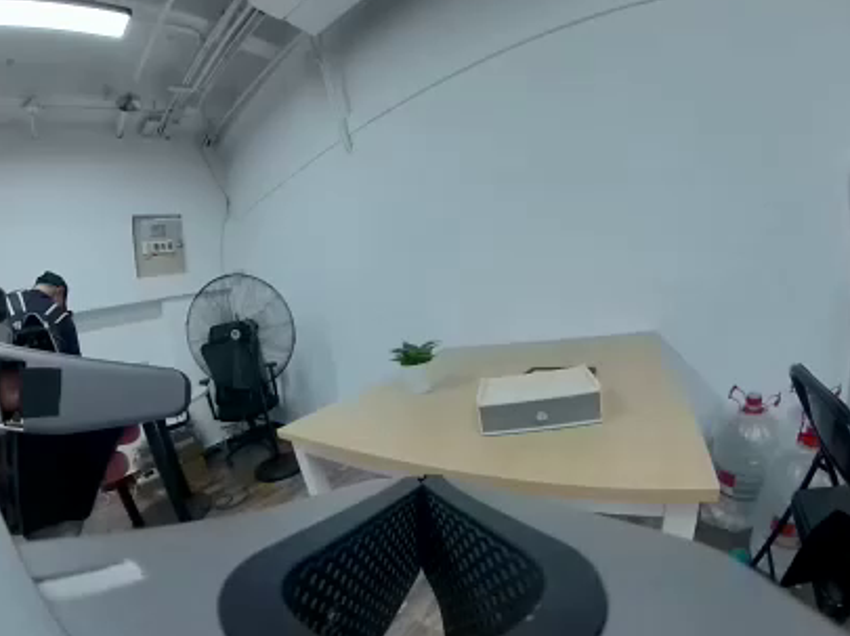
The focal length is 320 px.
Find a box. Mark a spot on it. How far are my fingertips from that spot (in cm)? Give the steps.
Where the fingertips would meet: at (407, 474), depth ≈ 10.7 cm
Box: at (536, 401), depth ≈ 58.8 cm
Ahead = object depth − fingertip depth = 58.8 − 10.7 = 48.1 cm
Right of the fingertips ≈ 21.9 cm
Down from the fingertips ≈ 9.6 cm
Distance = √(ahead² + right² + down²) = √(48.1² + 21.9² + 9.6²) = 53.7 cm
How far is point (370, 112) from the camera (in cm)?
166.3
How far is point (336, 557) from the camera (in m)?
0.063
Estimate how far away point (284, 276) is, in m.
2.363
